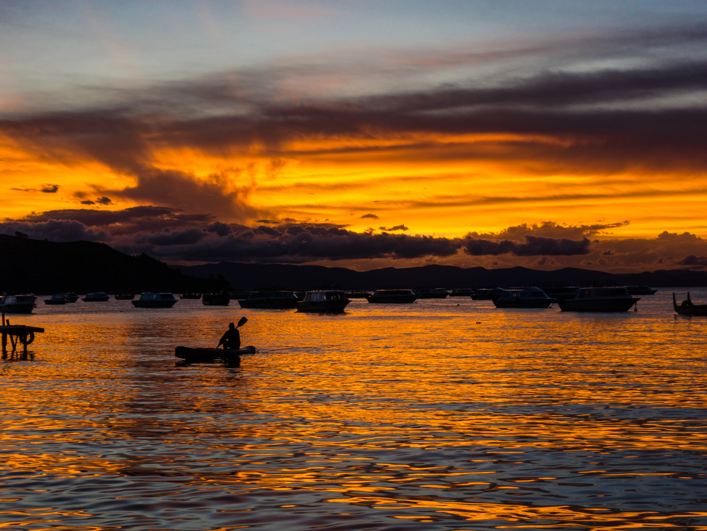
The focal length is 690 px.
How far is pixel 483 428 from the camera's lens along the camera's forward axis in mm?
19846

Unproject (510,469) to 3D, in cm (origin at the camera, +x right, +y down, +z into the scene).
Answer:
(342, 442, 1501)

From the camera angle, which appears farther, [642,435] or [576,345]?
[576,345]

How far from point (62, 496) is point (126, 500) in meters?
1.35

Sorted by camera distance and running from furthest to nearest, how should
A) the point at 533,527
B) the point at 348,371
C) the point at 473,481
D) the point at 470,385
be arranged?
the point at 348,371, the point at 470,385, the point at 473,481, the point at 533,527

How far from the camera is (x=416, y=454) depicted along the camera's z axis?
53.9 ft

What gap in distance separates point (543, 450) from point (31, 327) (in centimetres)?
4541

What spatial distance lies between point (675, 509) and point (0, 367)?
3795 cm

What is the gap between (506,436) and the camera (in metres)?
18.7

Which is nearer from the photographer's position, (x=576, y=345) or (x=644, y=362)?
(x=644, y=362)

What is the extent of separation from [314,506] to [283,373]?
2341 cm

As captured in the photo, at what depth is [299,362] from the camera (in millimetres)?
41097

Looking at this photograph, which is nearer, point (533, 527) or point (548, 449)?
point (533, 527)

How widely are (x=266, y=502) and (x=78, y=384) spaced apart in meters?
21.9

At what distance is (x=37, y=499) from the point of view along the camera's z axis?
12623mm

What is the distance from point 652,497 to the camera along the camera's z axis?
1275 cm

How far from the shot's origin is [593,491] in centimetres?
1310

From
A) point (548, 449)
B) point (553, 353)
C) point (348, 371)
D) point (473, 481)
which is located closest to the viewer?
point (473, 481)

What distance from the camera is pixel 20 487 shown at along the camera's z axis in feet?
44.3

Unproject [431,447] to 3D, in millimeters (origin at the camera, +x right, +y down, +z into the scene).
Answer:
(1961, 4556, 17246)

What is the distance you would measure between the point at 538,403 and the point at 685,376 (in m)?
11.4

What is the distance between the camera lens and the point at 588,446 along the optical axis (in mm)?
17296

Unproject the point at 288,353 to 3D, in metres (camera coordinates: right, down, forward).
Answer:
(-4.52, 6.09, 47.35)
